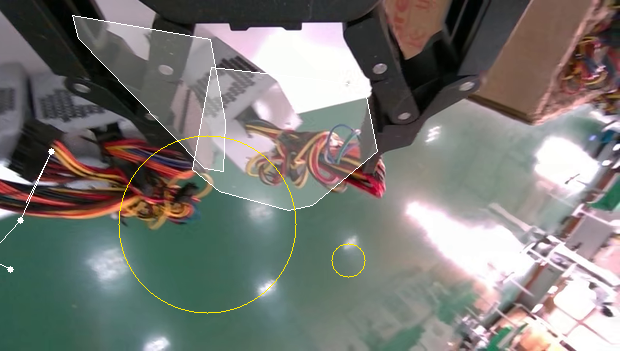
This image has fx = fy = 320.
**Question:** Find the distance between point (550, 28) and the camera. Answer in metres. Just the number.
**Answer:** 0.314

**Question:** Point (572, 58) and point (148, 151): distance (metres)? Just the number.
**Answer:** 0.457

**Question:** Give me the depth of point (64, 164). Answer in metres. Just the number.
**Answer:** 0.230

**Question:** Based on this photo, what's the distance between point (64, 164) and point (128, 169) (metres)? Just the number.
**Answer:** 0.041

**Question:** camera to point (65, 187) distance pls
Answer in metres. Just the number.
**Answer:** 0.229

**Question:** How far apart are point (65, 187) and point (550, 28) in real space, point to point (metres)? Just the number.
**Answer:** 0.453

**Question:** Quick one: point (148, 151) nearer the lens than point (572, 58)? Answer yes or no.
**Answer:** yes

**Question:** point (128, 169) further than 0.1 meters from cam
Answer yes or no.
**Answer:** yes

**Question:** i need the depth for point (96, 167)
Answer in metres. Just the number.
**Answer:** 0.240

